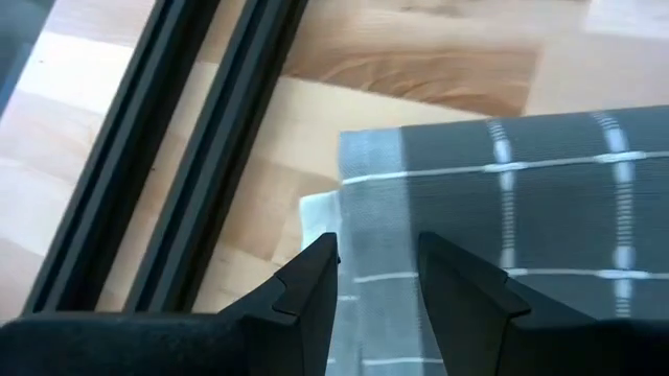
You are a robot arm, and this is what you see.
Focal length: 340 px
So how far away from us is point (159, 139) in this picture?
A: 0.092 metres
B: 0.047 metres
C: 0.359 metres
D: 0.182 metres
D
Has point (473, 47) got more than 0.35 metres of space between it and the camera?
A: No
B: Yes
A
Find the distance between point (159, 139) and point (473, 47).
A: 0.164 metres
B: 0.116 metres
A
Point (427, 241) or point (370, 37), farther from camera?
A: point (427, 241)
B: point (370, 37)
B
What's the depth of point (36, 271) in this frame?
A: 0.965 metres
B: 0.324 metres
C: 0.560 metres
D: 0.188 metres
D
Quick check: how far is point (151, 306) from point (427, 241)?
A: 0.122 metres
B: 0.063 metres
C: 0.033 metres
A
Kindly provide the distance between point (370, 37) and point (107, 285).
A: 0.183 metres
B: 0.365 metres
A
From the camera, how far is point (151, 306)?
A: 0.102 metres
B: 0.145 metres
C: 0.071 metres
B
